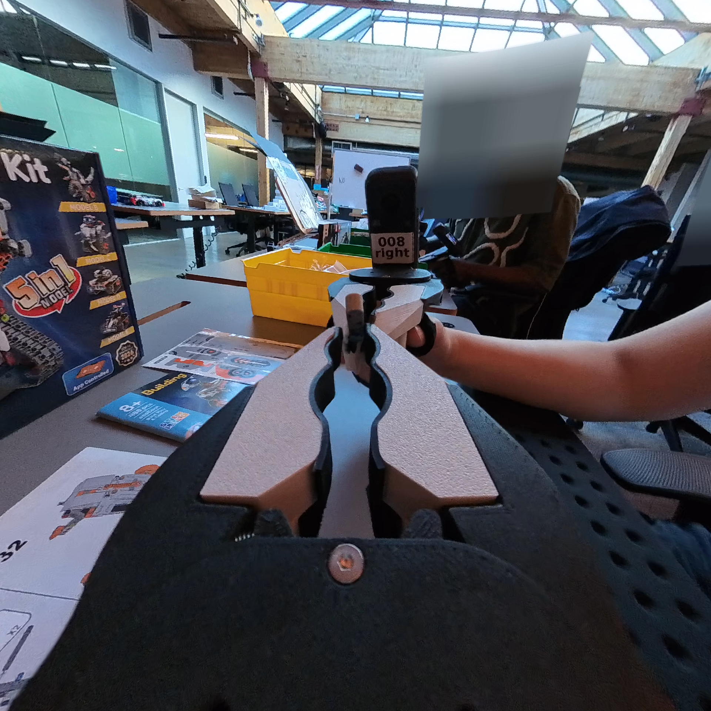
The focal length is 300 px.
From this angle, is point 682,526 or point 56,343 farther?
point 682,526

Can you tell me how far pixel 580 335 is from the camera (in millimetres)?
2924

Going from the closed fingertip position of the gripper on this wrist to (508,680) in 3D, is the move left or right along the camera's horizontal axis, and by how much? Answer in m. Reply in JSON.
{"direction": "right", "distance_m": 0.021}

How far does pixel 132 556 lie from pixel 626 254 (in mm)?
1333

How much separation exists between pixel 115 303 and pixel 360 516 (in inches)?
13.35

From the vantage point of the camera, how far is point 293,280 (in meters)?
0.51

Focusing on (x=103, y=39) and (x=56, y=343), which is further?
(x=103, y=39)

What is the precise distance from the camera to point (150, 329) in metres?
0.47

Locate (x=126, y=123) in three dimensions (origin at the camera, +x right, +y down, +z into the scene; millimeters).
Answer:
(-3401, -3451, 4430)

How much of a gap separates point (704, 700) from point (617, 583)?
0.05 m

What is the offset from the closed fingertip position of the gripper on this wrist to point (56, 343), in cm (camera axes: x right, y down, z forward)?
(-27.5, 0.3, 12.2)

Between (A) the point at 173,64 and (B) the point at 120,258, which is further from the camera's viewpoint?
(A) the point at 173,64

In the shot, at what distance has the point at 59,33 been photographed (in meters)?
3.45

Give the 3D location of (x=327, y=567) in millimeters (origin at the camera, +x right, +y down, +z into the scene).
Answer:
(-5, 36, 50)

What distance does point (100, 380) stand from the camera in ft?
1.08

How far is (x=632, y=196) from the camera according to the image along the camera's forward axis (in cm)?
95.6

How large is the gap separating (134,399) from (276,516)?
320mm

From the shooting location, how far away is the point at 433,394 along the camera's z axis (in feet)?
0.30

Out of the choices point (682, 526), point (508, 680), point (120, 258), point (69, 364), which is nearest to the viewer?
point (508, 680)

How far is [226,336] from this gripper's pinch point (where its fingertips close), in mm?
375

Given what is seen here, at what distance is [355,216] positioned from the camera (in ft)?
12.39

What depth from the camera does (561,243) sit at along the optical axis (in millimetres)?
941

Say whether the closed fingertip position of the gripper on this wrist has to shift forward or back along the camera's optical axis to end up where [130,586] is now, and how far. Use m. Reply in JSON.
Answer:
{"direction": "back", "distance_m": 0.102}

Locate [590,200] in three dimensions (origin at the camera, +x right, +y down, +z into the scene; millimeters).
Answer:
(928, -610, 1178)

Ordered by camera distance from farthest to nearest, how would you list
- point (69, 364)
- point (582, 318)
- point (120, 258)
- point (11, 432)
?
point (582, 318)
point (120, 258)
point (69, 364)
point (11, 432)

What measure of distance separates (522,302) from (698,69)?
6.70 m

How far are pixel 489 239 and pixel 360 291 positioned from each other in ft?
3.37
